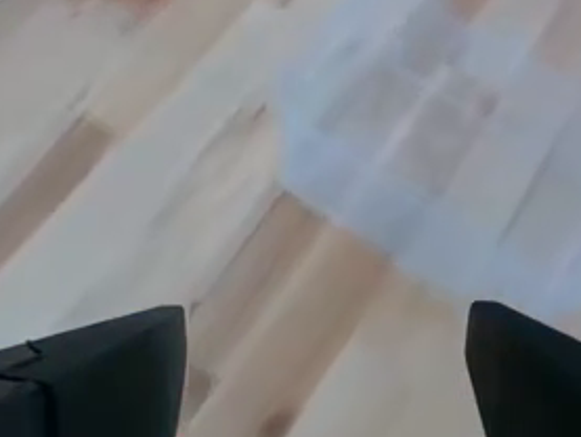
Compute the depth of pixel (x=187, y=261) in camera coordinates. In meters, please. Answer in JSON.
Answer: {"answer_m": 0.37}
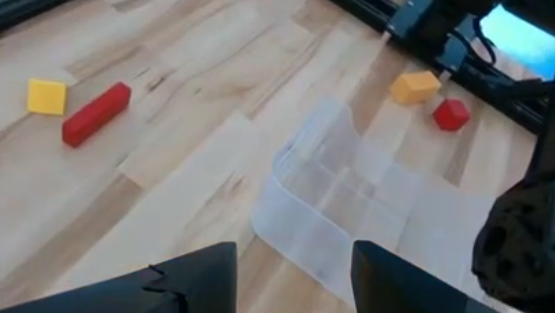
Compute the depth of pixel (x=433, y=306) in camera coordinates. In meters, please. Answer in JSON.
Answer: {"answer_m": 0.07}
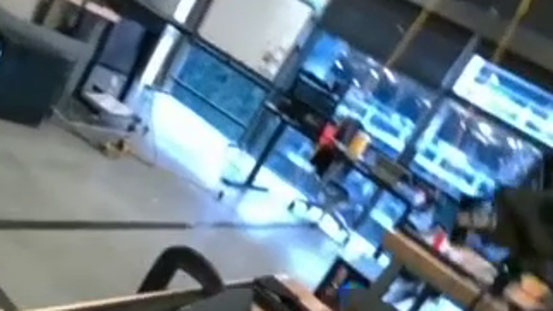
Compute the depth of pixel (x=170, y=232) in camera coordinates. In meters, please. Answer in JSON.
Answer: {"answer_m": 3.22}
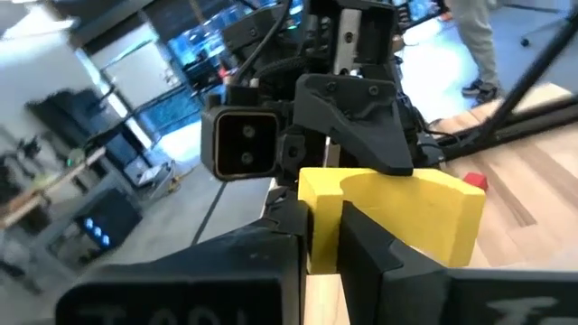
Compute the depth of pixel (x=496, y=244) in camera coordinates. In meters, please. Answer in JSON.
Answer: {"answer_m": 0.43}
